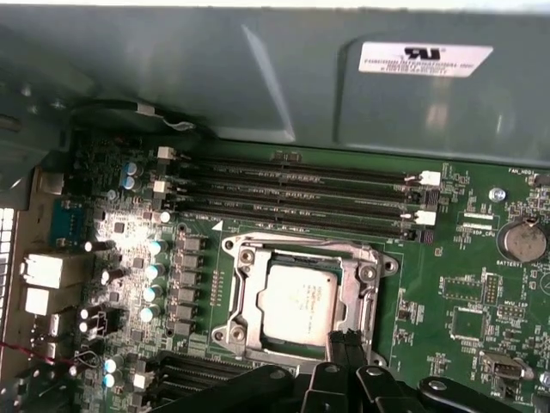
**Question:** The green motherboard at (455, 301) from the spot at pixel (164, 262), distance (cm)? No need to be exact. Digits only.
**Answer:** 17

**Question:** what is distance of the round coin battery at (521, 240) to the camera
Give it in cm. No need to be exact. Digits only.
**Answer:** 18

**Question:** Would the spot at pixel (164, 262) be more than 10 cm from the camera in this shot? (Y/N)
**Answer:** Y

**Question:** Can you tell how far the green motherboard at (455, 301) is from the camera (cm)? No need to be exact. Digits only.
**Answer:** 19

